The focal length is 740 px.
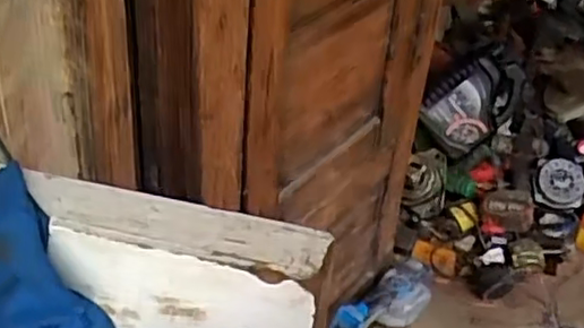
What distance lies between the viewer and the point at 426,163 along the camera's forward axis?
1504 millimetres

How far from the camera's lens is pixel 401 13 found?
1027 mm

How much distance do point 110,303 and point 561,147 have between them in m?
1.209

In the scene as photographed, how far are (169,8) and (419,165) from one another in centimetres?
86.4

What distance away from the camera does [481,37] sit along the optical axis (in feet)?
5.014

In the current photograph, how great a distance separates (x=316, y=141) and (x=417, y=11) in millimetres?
238

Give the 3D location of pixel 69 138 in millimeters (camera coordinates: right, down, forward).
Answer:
(-235, -27, 789)

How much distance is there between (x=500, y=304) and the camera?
147.4cm

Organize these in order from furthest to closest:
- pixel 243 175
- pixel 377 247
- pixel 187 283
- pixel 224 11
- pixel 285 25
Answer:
pixel 377 247, pixel 243 175, pixel 285 25, pixel 224 11, pixel 187 283

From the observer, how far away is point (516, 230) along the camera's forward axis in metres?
1.489

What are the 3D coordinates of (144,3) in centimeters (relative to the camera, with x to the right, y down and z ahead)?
(-14.9, -16.2, 74.6)

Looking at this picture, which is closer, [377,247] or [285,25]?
[285,25]

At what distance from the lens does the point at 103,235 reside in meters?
0.535

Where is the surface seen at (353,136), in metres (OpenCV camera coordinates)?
(0.095, -0.043, 1.122)

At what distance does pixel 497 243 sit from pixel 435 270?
0.139 m

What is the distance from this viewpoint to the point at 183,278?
1.769 feet

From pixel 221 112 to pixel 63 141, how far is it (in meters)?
0.171

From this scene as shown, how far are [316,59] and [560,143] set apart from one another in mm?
813

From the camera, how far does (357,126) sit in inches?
43.78

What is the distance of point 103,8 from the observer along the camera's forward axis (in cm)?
71.4

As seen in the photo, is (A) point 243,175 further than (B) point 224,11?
Yes

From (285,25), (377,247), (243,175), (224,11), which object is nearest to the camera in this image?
(224,11)

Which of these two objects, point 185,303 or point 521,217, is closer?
point 185,303
